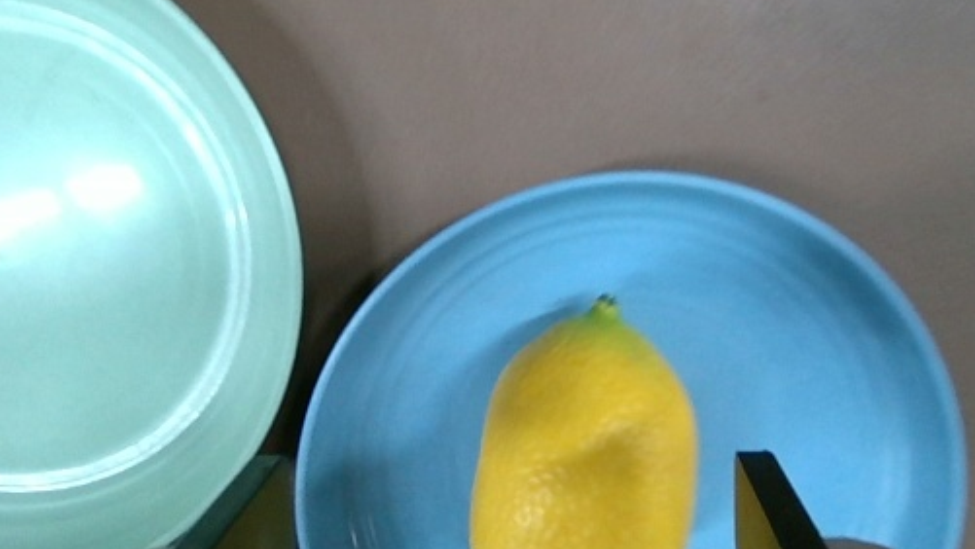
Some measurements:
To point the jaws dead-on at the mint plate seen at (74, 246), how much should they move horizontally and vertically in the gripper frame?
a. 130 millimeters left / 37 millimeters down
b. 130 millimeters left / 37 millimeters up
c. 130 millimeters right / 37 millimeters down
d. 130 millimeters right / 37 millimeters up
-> b
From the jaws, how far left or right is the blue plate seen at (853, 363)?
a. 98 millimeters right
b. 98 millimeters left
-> a
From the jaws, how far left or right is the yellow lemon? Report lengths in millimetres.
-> 16 millimeters right
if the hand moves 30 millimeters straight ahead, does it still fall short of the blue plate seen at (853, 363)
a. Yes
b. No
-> a
